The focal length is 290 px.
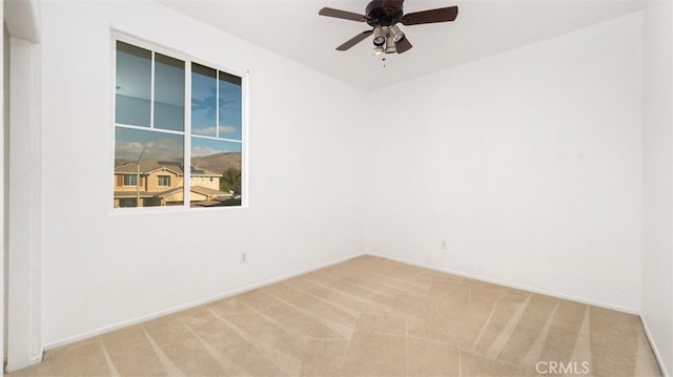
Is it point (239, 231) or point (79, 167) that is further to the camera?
point (239, 231)

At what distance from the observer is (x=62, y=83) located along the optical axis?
2133 mm

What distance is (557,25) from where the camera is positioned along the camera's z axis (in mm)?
2891

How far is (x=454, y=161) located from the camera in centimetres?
390

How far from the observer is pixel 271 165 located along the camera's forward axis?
3523 mm

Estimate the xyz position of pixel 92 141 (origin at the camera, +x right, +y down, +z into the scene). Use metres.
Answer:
(-1.92, -0.37, 2.26)

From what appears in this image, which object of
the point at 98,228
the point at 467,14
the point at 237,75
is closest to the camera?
the point at 98,228

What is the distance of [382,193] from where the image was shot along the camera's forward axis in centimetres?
475

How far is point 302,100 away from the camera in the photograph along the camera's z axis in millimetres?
3881

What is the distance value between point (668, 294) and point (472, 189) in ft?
6.62

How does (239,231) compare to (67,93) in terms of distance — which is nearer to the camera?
(67,93)

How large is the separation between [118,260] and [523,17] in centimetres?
425

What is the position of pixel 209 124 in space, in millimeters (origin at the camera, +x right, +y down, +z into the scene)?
(-1379, -698, 3127)

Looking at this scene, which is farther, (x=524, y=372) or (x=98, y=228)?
(x=98, y=228)

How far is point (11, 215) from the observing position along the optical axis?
185cm

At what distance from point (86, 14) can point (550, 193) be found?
4.61 metres

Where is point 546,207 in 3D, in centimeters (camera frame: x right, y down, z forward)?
(233, 21, 320)

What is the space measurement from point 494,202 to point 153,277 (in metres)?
3.78

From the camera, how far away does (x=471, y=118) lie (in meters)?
3.75

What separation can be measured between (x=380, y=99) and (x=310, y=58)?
154cm

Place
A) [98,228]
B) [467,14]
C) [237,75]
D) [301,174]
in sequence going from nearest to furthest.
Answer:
1. [98,228]
2. [467,14]
3. [237,75]
4. [301,174]

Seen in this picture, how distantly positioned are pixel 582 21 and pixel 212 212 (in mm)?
4170

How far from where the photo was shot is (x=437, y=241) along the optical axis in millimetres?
4043
